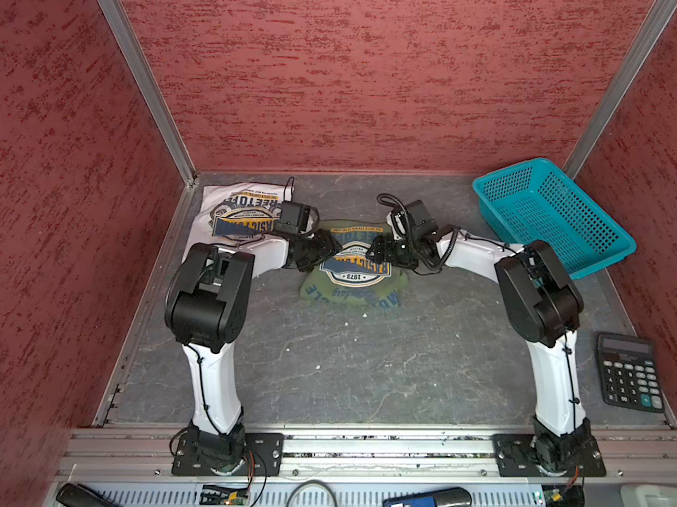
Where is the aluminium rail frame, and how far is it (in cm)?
(88, 455), 76.5 cm
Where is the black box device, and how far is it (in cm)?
(76, 497), 68.4 cm
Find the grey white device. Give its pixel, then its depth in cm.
(641, 502), 67.4 cm
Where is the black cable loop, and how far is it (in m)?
(304, 482), 0.720 m
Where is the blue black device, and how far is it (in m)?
(443, 501), 0.661 m
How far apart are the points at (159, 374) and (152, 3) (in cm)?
81.4
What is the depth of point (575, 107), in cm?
109.6
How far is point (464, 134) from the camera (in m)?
1.158
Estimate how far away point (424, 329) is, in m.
0.922
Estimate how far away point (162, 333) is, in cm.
91.0
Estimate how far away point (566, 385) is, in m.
0.612
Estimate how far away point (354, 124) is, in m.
1.121
